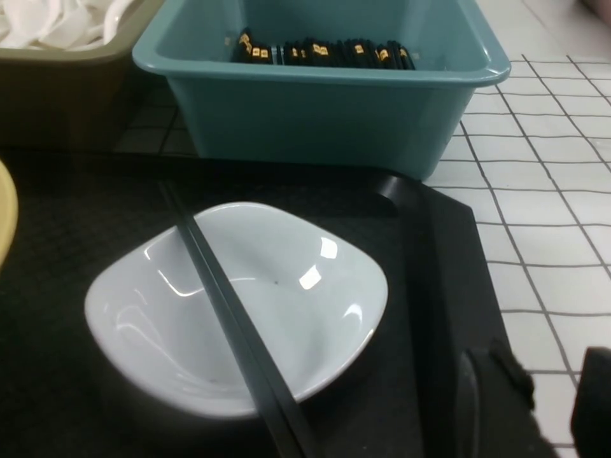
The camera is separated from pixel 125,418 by 24.5 cm.
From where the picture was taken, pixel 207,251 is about 30.3 cm away.
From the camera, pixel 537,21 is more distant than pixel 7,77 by 31.4 cm.
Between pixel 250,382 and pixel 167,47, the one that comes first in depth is pixel 250,382.
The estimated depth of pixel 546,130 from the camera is 47.2 cm.
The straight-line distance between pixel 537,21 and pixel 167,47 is 49.6 cm.
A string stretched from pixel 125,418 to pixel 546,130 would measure 39.1 cm.
